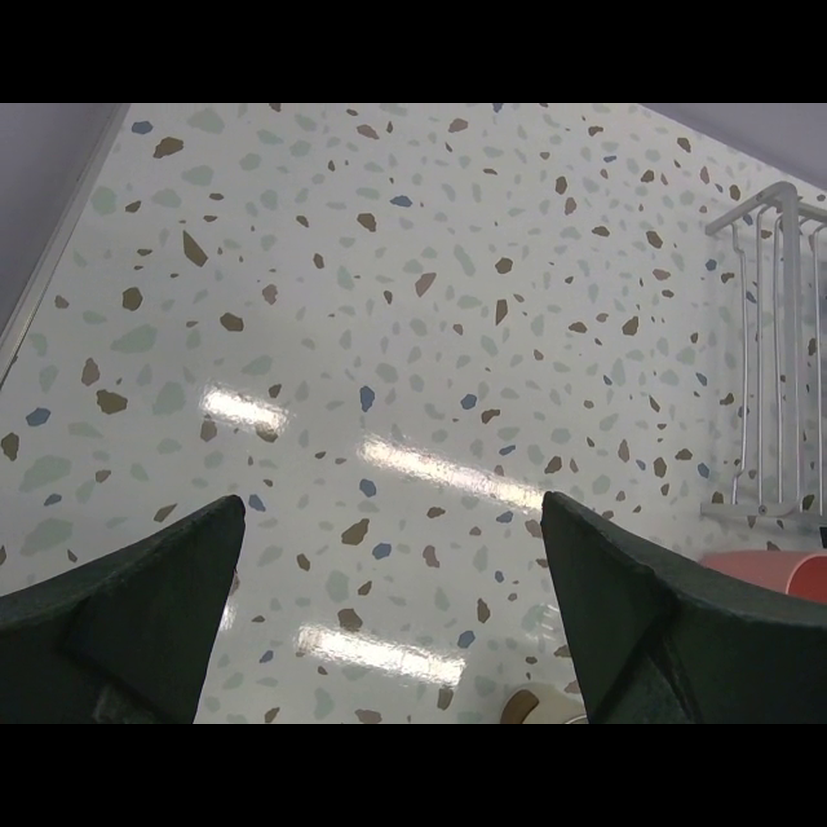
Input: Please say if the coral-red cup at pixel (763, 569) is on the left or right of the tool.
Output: right
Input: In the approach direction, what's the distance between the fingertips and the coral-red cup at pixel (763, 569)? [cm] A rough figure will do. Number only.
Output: 9
